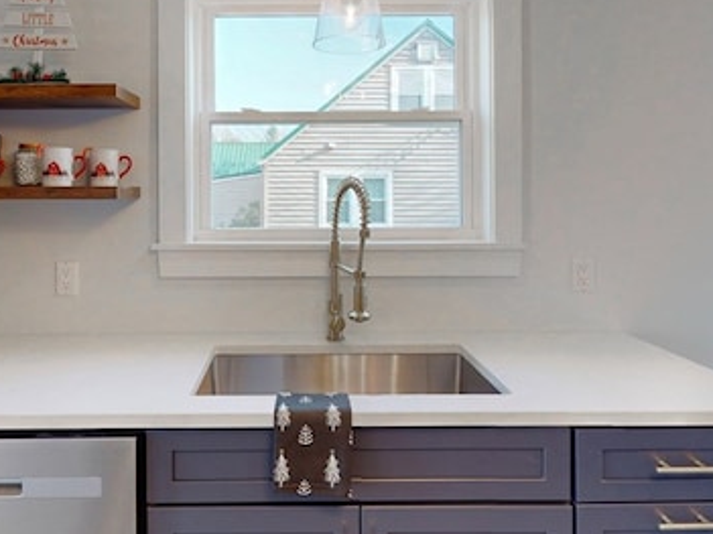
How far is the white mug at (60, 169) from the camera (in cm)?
194.7
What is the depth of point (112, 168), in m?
1.99
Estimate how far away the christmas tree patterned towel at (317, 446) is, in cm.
137.5
